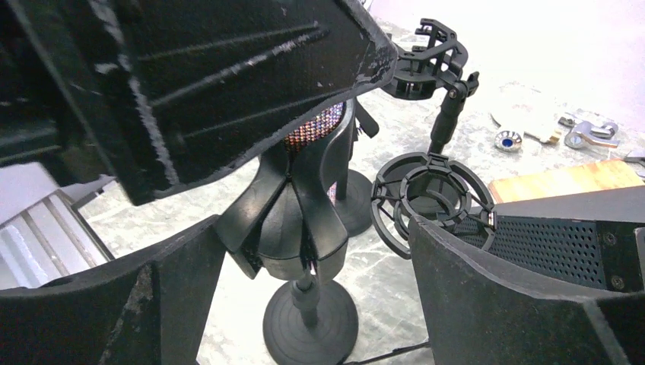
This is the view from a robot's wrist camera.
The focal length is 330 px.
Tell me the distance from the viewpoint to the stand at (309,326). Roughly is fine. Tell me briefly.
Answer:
15 inches.
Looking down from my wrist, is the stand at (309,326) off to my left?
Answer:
Yes
